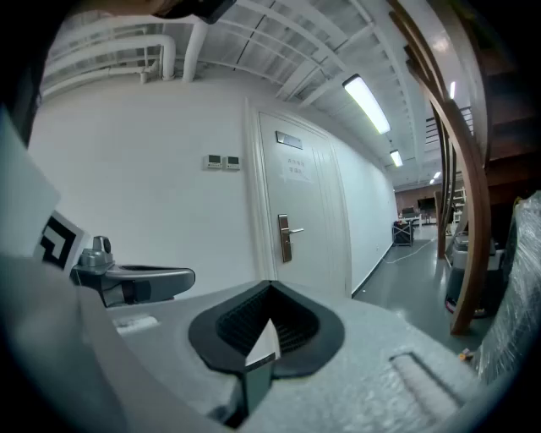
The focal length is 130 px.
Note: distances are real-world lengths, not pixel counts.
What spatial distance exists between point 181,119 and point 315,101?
5.072 ft

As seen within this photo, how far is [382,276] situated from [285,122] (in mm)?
2508

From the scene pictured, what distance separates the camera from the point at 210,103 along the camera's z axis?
2.106 feet

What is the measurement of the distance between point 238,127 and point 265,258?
0.863 metres

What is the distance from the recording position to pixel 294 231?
851 millimetres

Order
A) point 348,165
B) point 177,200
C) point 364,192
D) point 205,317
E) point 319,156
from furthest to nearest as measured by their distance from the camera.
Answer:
point 364,192, point 348,165, point 319,156, point 177,200, point 205,317

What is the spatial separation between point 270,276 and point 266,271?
0.050 metres

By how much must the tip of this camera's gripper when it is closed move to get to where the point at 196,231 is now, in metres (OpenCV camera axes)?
(-0.360, 0.019, 0.467)

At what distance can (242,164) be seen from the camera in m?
0.731

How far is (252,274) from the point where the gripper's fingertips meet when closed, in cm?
66.1

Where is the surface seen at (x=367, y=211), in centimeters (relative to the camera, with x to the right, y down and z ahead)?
(142.7, -7.1, 165.3)

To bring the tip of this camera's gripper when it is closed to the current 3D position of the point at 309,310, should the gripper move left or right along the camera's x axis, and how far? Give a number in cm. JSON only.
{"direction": "right", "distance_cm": 2.9}

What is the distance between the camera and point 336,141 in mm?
1429

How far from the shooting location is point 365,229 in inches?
61.54

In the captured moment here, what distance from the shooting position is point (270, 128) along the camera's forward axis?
2.881 feet

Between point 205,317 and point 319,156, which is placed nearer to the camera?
point 205,317

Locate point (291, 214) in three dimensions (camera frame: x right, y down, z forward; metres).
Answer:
(0.138, -0.016, 0.893)

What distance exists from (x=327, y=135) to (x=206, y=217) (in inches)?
59.62

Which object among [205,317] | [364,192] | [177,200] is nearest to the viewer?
[205,317]

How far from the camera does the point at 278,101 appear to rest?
984mm

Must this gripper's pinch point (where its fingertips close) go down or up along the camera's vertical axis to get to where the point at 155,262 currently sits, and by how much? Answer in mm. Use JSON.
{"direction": "down", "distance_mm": 160}

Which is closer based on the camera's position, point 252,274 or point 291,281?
point 252,274

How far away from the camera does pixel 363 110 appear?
1.257 metres

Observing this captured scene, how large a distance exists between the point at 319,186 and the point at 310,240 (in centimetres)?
49.1

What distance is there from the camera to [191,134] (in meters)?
0.583

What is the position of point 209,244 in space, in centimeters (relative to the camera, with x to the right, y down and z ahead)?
(-31.3, 14.2, 59.8)
